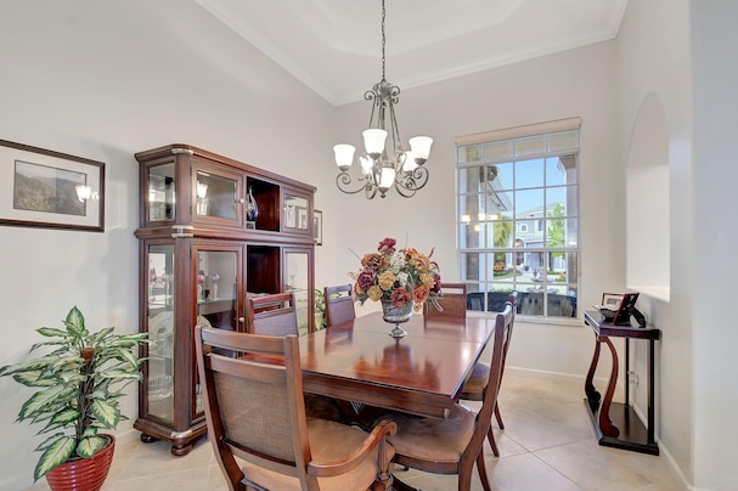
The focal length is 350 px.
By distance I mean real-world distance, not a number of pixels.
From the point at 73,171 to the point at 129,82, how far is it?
0.79 m

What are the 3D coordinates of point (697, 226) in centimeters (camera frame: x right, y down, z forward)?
(172, -10, 185)

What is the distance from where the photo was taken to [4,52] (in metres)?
1.87

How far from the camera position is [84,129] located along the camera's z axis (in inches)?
86.5

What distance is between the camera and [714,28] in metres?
1.84

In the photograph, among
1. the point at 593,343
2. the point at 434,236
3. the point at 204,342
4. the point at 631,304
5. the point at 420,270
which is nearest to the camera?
the point at 204,342

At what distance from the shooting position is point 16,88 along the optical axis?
191 centimetres

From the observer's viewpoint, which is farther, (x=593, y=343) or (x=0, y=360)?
(x=593, y=343)

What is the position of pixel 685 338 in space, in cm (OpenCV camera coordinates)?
(176, 52, 196)

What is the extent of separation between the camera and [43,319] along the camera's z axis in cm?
199

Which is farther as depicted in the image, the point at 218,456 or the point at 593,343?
the point at 593,343

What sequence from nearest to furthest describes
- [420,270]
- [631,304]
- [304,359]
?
[304,359] < [420,270] < [631,304]

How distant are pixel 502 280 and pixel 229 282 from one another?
9.58ft

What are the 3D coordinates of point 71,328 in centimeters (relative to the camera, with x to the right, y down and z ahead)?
(-161, 45, 184)

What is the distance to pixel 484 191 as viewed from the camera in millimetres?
4053

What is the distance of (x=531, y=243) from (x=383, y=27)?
2.71 m

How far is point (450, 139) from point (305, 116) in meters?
1.82

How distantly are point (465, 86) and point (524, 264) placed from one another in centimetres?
217

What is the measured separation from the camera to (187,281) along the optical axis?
7.22ft

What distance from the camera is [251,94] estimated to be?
11.6 ft

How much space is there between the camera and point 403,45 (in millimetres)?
3774

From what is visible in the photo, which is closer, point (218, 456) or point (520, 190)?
point (218, 456)

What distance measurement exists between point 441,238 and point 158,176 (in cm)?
298
